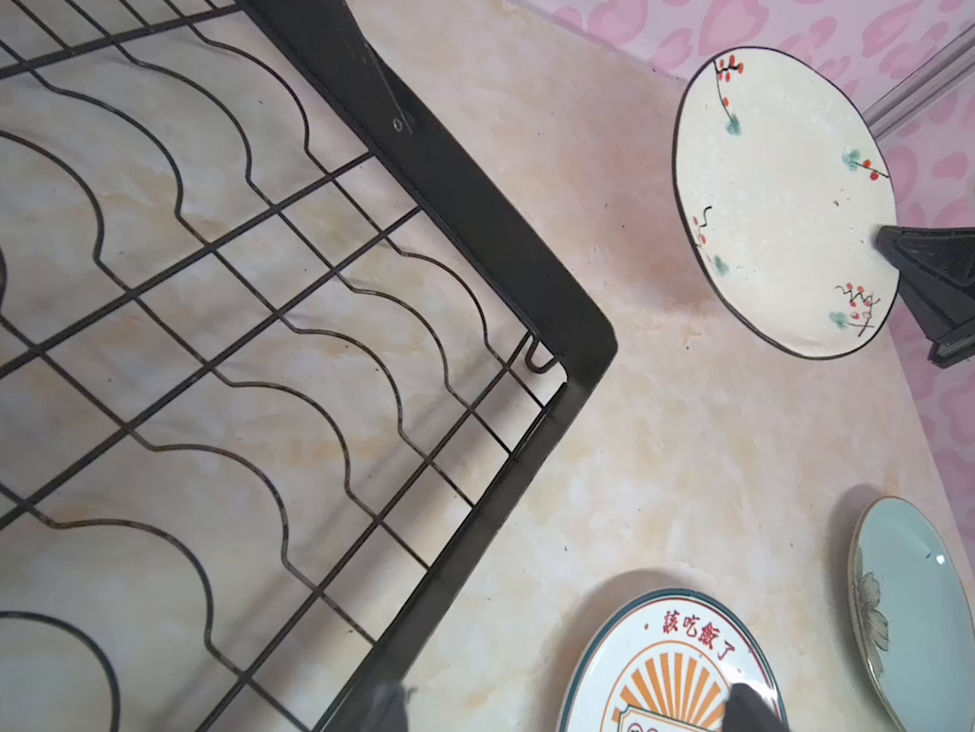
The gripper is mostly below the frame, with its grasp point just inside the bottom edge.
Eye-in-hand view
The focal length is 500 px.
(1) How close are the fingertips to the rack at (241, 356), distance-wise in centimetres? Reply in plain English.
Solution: 20.1cm away.
